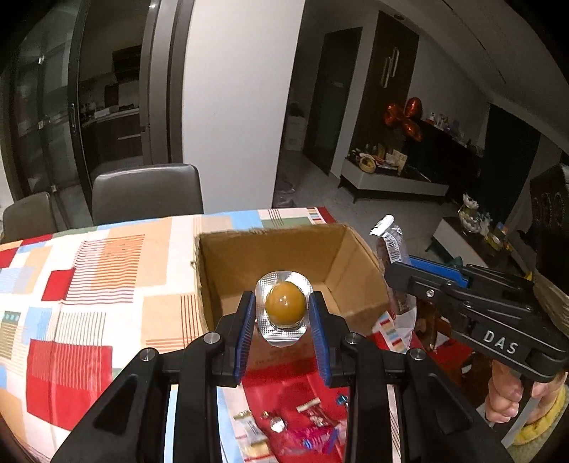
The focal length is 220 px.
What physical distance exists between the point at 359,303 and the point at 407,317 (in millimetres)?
189

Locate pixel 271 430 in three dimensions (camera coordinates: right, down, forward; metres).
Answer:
(-0.014, 0.258, 0.219)

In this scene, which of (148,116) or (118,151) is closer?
(148,116)

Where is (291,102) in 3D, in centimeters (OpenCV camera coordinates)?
(15.6, -229.2, 306.0)

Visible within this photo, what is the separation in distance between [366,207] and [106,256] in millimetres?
2391

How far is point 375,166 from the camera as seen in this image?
203.3cm

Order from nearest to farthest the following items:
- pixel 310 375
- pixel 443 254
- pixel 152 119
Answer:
1. pixel 310 375
2. pixel 152 119
3. pixel 443 254

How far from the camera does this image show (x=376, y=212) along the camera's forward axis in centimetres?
227.2

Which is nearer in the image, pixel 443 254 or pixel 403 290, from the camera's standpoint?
pixel 403 290

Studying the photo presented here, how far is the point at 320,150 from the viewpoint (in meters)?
2.958

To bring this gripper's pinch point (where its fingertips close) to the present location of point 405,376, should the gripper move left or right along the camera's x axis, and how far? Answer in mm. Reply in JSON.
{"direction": "right", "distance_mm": 46}

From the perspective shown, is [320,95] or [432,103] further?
[320,95]

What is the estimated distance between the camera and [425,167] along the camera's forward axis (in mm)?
2564

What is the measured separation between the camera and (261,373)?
287 mm

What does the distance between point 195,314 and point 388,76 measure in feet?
8.617

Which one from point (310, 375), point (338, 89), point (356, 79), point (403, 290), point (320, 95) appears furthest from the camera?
point (320, 95)

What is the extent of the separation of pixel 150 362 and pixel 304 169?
3024 millimetres

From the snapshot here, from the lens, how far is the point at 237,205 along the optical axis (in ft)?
4.839

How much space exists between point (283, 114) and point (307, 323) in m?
1.297

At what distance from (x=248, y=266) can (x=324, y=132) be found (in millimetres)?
2996

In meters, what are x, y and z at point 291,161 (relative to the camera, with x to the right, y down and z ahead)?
(0.144, -1.172, 3.040)

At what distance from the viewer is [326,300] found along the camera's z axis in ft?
1.306

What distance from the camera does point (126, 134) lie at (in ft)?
7.396

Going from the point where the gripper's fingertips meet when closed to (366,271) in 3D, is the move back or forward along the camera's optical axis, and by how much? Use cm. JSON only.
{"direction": "forward", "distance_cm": 17.8}

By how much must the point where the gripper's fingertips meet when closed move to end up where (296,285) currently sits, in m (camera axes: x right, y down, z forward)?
(0.009, -0.009, 0.000)

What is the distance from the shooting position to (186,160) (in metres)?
1.146

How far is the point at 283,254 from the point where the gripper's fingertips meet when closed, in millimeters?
209
